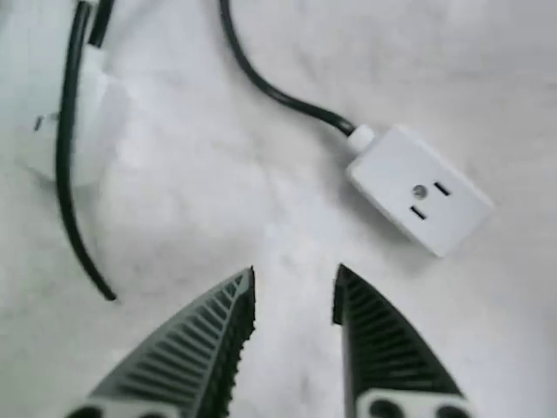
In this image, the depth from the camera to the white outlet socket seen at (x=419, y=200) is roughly 0.154 m.
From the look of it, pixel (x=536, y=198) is 0.152 m from the camera.
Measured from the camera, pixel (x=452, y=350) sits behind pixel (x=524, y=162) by 0.024 m.
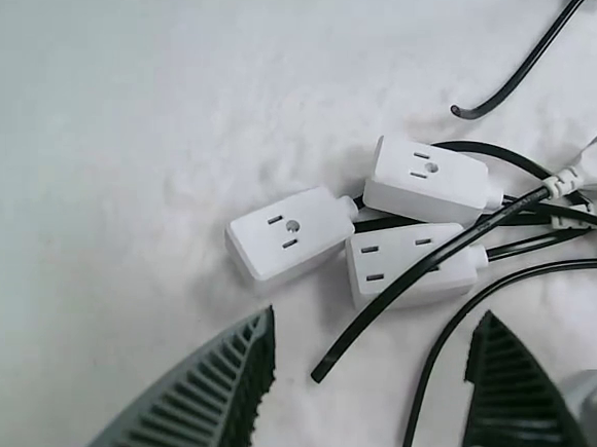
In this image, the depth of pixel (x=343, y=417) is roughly 0.169 m.
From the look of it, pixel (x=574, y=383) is 0.164 m from the camera.
